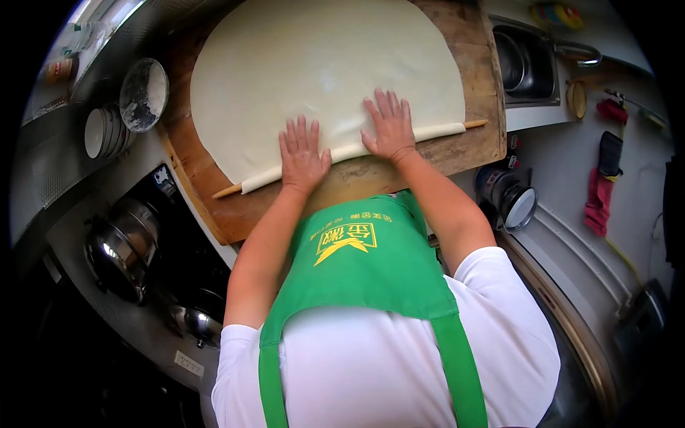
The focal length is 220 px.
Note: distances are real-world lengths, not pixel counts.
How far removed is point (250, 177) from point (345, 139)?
0.25 m

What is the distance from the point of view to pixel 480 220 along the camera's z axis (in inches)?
12.12

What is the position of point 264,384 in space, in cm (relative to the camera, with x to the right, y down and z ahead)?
(-8.3, 17.6, 16.2)

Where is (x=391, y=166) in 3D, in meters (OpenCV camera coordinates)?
(0.119, -0.118, 0.558)

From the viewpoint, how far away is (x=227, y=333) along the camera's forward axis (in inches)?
9.81

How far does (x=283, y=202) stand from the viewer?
1.417 ft

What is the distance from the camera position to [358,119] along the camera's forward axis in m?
0.48

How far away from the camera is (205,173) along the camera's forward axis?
1.608 feet

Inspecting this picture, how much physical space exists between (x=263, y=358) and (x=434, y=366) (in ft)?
0.57

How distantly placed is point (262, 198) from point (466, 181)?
1.55 m

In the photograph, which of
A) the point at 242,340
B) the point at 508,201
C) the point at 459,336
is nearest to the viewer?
the point at 459,336

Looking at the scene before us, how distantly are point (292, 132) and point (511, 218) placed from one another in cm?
128.1

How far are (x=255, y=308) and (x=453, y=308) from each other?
25.6cm

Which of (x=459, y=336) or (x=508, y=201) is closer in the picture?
(x=459, y=336)

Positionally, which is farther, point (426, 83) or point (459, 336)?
point (426, 83)

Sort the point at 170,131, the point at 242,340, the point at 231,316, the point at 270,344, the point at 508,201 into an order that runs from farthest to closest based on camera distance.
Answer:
the point at 508,201 > the point at 170,131 > the point at 231,316 > the point at 242,340 > the point at 270,344

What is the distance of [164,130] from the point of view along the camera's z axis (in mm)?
417

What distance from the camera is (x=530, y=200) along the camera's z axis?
995 millimetres

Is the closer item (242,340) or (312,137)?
(242,340)

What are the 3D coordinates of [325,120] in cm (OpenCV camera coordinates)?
(-4.6, -20.9, 47.3)

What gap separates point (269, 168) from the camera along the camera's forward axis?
1.645 feet

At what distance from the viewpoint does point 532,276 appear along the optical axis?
1035 millimetres

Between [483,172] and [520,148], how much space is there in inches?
13.91
